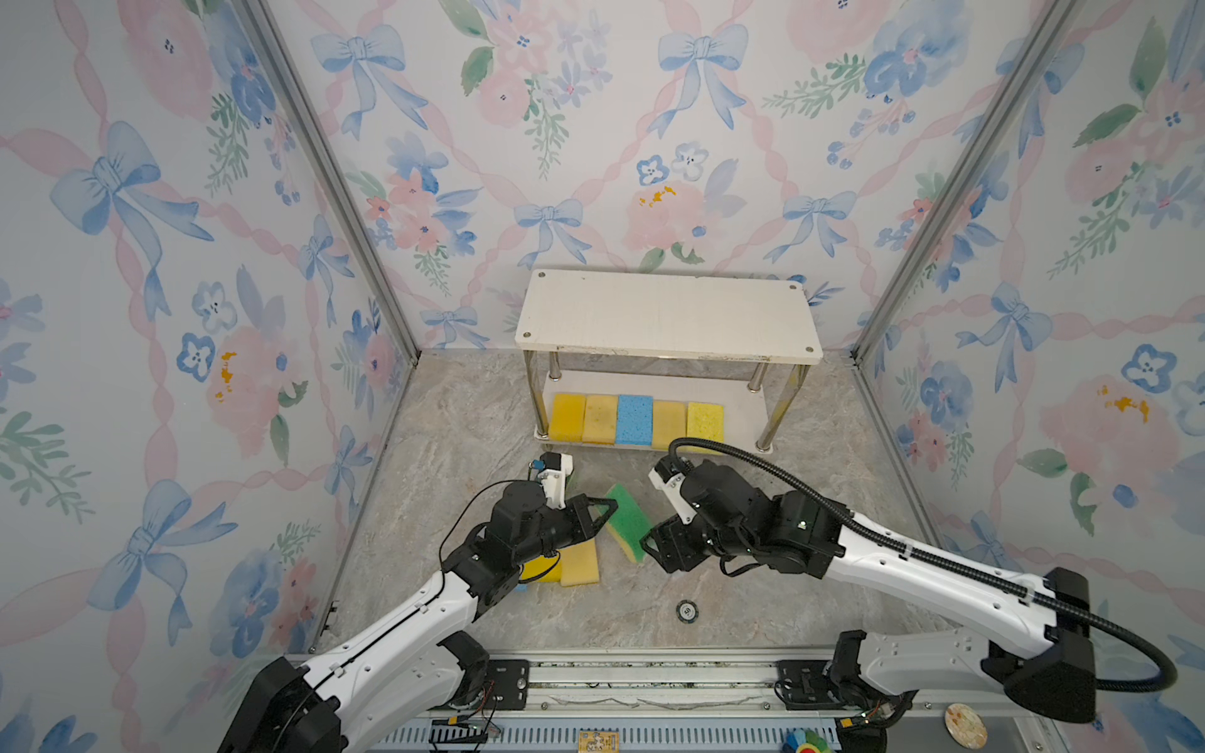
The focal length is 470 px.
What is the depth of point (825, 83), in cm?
79.9
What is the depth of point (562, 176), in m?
0.918
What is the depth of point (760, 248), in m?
1.043
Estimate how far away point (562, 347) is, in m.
0.761
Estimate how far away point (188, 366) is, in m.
0.586
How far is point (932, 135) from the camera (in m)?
0.854
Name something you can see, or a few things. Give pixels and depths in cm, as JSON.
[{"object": "large blue sponge", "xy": [634, 413], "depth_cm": 100.9}, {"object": "tan yellow orange-backed sponge", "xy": [600, 412], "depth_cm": 100.2}, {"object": "bright yellow sponge", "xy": [565, 417], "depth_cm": 98.1}, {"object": "aluminium base rail", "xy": [538, 701], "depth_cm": 74.4}, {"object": "poker chip", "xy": [686, 612], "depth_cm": 83.0}]
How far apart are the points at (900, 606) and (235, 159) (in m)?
1.287
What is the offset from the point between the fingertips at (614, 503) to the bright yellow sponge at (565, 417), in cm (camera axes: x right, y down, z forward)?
-9.9, -13.6, 19.9
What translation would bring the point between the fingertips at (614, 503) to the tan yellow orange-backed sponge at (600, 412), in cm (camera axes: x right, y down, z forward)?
-2.6, -14.6, 22.0
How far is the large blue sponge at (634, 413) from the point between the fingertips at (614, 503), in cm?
27.4
